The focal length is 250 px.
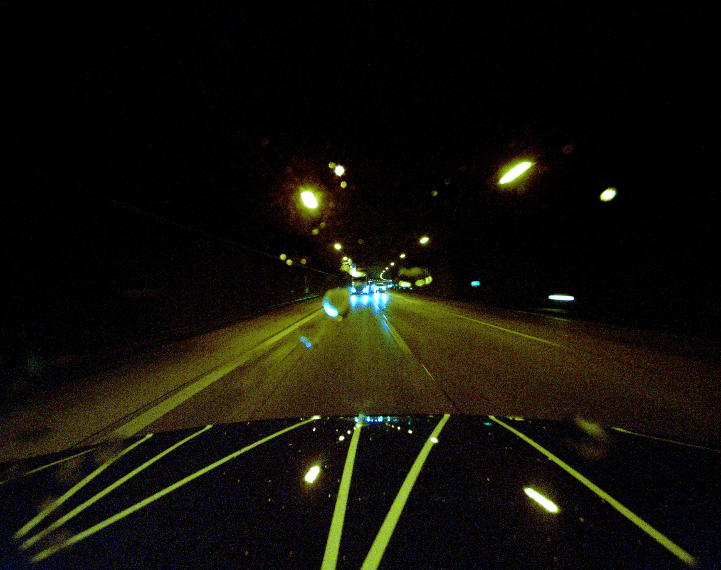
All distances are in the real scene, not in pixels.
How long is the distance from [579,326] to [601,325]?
0.60m

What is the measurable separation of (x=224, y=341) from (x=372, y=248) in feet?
70.3

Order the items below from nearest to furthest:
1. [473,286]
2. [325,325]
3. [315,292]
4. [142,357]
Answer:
[142,357] < [325,325] < [473,286] < [315,292]

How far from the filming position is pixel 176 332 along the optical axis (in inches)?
340

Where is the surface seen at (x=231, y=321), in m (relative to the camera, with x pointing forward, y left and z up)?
(11.69, 6.02, -1.52)

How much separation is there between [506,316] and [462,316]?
2.01 m

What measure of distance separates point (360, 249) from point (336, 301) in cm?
752

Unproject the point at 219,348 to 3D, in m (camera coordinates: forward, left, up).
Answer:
(7.00, 3.95, -1.68)

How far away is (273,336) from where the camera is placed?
854 cm

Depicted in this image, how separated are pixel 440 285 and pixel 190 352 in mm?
28908

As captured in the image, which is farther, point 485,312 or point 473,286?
point 473,286

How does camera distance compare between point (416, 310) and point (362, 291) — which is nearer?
point (416, 310)

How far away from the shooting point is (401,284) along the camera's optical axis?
6934 cm

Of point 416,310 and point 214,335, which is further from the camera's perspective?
point 416,310

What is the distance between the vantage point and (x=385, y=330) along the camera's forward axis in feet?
30.8

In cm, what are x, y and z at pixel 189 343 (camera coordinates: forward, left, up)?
(767, 522, -169)

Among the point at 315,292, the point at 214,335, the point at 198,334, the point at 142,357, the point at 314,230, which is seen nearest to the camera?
the point at 142,357

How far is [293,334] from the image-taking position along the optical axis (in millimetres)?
8796

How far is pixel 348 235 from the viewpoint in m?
16.8

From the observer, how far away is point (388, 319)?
12.2 metres

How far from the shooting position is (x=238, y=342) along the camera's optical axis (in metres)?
7.78

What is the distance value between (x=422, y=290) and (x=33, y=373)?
40.5 metres

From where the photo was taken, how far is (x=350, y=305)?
20.0 m
